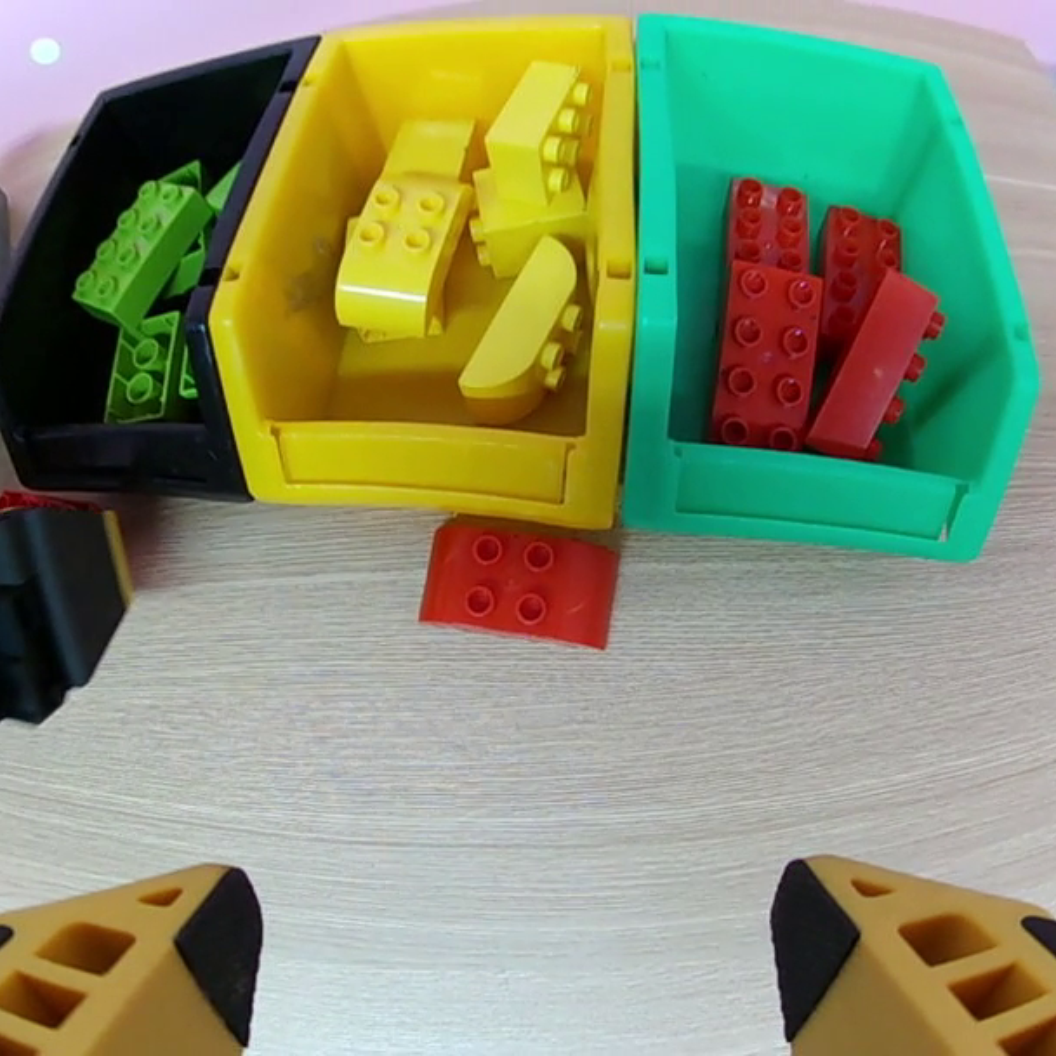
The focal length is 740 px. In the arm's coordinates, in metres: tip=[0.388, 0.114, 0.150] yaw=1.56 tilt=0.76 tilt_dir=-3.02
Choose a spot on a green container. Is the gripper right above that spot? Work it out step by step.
Green container: pixel (857, 125)
Going straight down, the gripper lands at: (569, 814)
Gap right in the picture ~ 0.129 m
Gap up in the picture ~ 0.240 m
Picture right, in the arm's axes = (cos(yaw), sin(yaw)) = (cos(1.56), sin(1.56)) = (0.011, 1.000)
Picture up, in the arm's axes = (-sin(yaw), cos(yaw)) = (-1.000, 0.011)
Move = gap right * picture right + gap up * picture up = 0.129 * (0.011, 1.000) + 0.240 * (-1.000, 0.011) = (-0.239, 0.132) m
Target = tip + move = (0.388, 0.114) + (-0.239, 0.132) = (0.149, 0.246) m
Length of the move = sqrt((-0.239)**2 + 0.132**2) = 0.273 m
Lined up (within 0.02 m)? 0.273 >= 0.02, so no
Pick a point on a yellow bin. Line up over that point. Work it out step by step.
Yellow bin: pixel (320, 442)
Going straight down, the gripper lands at: (569, 814)
Gap right in the picture ~ -0.070 m
Gap up in the picture ~ 0.112 m
Picture right, in the arm's axes = (cos(yaw), sin(yaw)) = (cos(1.56), sin(1.56)) = (0.011, 1.000)
Picture up, in the arm's axes = (-sin(yaw), cos(yaw)) = (-1.000, 0.011)
Move = gap right * picture right + gap up * picture up = -0.070 * (0.011, 1.000) + 0.112 * (-1.000, 0.011) = (-0.113, -0.069) m
Target = tip + move = (0.388, 0.114) + (-0.113, -0.069) = (0.275, 0.045) m
Length of the move = sqrt((-0.113)**2 + (-0.069)**2) = 0.132 m
Lined up before the move (within 0.02 m)? 0.132 >= 0.02, so no
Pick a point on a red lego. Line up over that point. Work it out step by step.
Red lego: pixel (499, 580)
Going straight down, the gripper lands at: (569, 814)
Gap right in the picture ~ -0.019 m
Gap up in the picture ~ 0.074 m
Picture right, in the arm's axes = (cos(yaw), sin(yaw)) = (cos(1.56), sin(1.56)) = (0.011, 1.000)
Picture up, in the arm's axes = (-sin(yaw), cos(yaw)) = (-1.000, 0.011)
Move = gap right * picture right + gap up * picture up = -0.019 * (0.011, 1.000) + 0.074 * (-1.000, 0.011) = (-0.074, -0.018) m
Target = tip + move = (0.388, 0.114) + (-0.074, -0.018) = (0.314, 0.096) m
Length of the move = sqrt((-0.074)**2 + (-0.018)**2) = 0.076 m
Lined up before the move (within 0.02 m)? 0.076 >= 0.02, so no
